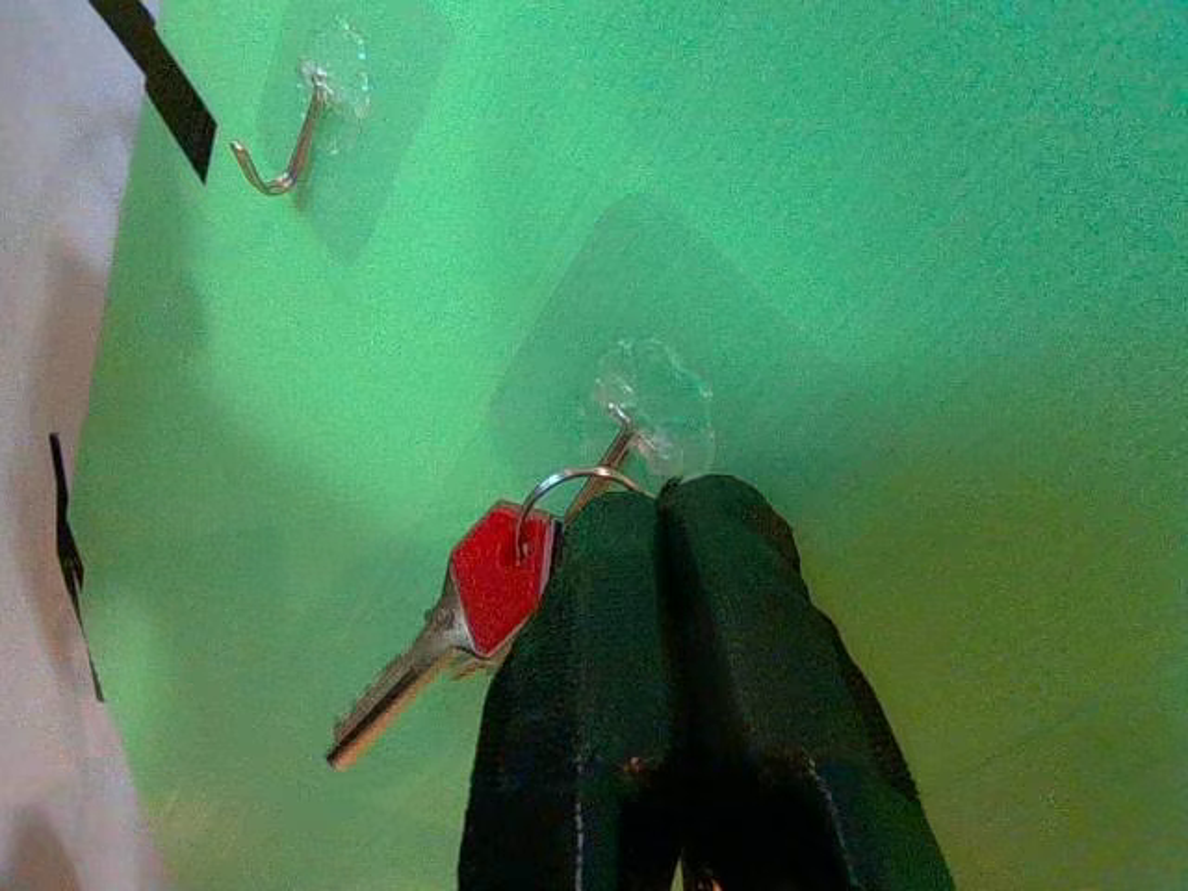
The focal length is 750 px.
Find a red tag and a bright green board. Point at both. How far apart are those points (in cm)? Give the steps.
Red tag: pixel (502, 589), depth: about 9.8 cm
Bright green board: pixel (901, 223), depth: about 8.7 cm
Gap in the image plane: about 6.6 cm
Depth gap = 9.8 - 8.7 = 1.1 cm
Distance = sqrt(gap in the image plane^2 + depth gap^2) = sqrt(6.6^2 + 1.1^2) = 6.7 cm
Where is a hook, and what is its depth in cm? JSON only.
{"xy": [299, 158], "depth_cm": 15.9}
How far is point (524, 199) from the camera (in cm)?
12.4
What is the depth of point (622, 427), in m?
0.116
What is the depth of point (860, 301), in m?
0.091
